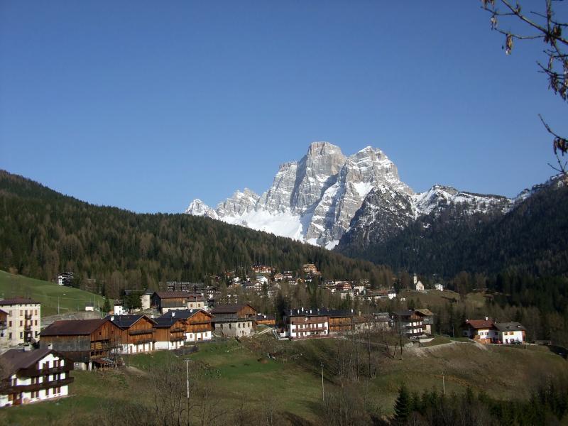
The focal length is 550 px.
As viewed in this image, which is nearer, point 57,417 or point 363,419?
point 57,417

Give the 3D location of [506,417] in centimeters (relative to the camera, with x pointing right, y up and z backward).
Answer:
(2366, -2178, -5875)

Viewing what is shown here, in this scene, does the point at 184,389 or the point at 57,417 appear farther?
the point at 184,389

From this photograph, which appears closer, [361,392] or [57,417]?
[57,417]

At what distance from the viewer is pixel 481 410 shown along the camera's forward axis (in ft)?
191

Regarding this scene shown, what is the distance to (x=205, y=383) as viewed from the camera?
63.1 m

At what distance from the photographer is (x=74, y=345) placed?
66.8 m

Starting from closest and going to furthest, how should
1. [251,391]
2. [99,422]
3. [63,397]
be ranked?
[99,422], [63,397], [251,391]

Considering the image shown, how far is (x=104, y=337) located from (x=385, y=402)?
37.3 m

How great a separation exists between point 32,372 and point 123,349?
80.3 feet

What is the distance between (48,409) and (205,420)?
13.8 m

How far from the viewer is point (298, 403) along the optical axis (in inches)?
2447

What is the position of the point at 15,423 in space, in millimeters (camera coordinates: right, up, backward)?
(-20463, -16072, -42188)

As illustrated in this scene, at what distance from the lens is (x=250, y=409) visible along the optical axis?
177ft

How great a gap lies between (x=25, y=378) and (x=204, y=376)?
73.3ft

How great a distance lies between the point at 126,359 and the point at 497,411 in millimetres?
45435

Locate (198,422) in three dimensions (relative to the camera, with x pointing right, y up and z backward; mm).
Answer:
(-7277, -17785, -47000)

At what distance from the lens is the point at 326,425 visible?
53.9 meters

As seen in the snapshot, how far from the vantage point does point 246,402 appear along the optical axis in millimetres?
57375

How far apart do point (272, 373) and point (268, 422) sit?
87.6ft

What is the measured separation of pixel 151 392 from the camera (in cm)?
5412

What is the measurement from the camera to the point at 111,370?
64000 mm

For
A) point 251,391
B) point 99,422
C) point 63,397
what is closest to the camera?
point 99,422
